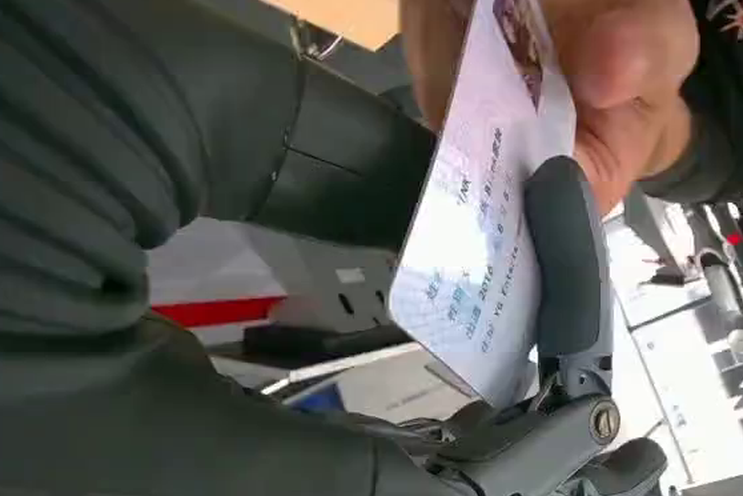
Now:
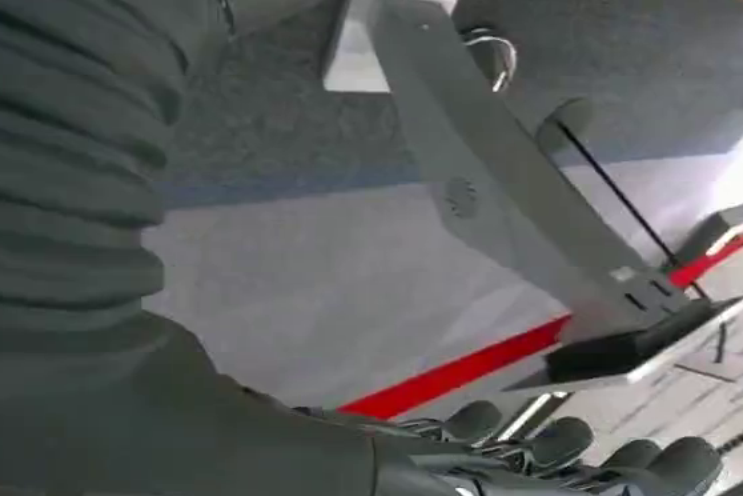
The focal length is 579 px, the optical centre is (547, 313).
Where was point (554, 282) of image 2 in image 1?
[279, 260]
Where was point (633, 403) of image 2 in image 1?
[418, 387]
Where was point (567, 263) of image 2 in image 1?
[295, 248]
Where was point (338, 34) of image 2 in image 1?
out of view
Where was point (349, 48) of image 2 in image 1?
out of view
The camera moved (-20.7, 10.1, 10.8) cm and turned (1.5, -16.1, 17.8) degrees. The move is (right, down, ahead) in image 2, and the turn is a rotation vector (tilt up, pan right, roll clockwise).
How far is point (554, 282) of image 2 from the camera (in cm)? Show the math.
In image 1: (279, 260)
Lens distortion: small
Without the rotation = (279, 260) rotated by (-1.5, 16.1, -17.8) degrees = (455, 332)
Disparity in x = 455 - 554 = -99 px
Pixels from centre = 455 - 547 = -92 px
Depth = (focal length * move right - pixels from centre * move ahead) / disparity = (579 * (-20.7) - (-92) * 10.8) / (-99) = (-11985.3 - (-993.6)) / (-99) = -10991.7 / (-99) = 111.0 cm
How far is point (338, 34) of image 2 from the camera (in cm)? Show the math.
In image 1: out of view, so can't triangulate
Estimated depth ~ 121.9 cm
